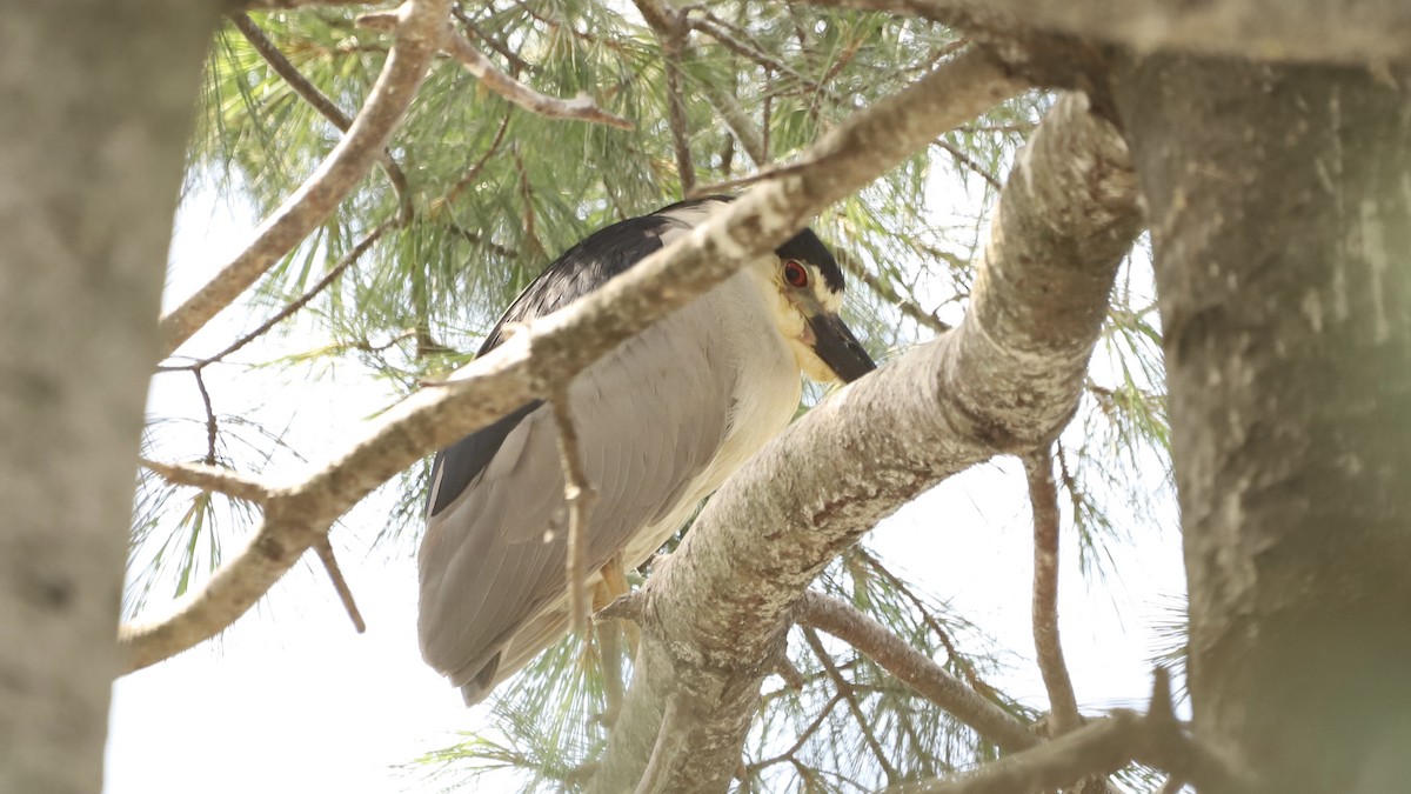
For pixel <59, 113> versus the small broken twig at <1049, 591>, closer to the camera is pixel <59, 113>.
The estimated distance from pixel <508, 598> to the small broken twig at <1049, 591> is 54 cm.
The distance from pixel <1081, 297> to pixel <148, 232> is 58 cm.
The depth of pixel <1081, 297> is 124 cm.
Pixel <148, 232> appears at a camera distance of 89 cm.
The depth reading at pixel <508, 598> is 184 cm.
